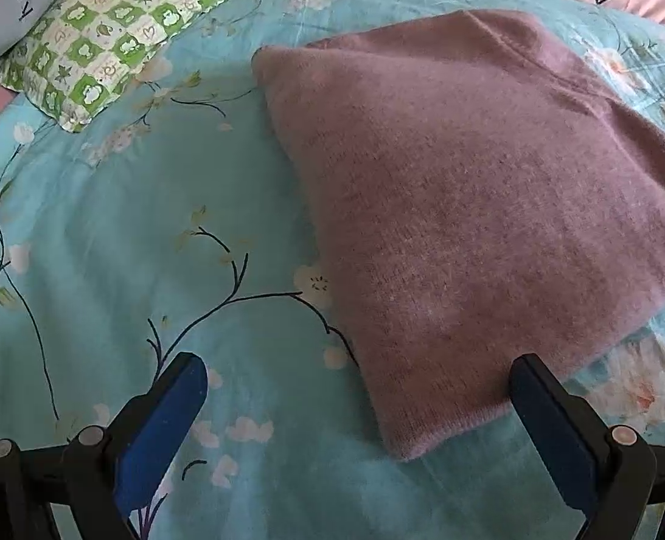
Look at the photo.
### Depth to pixel column 74, row 113, please. Measure in metres.
0.321 metres

### Estimate how far from the lens pixel column 466, row 452 is. Measure in metres.
0.122 metres

### Between pixel column 297, row 396 and pixel column 127, row 148, which is at greater depth?
pixel column 127, row 148

### Depth of pixel column 79, row 137 from the viewer? Measure in metres.
0.298 metres

### Depth estimate for pixel column 311, row 259, please. Measure in metres.
0.185 metres

### distance camera pixel column 84, row 188
Measure in metres.
0.244 metres

### From pixel column 74, row 113, how far is pixel column 311, row 259? Measure in metres.
0.354 metres

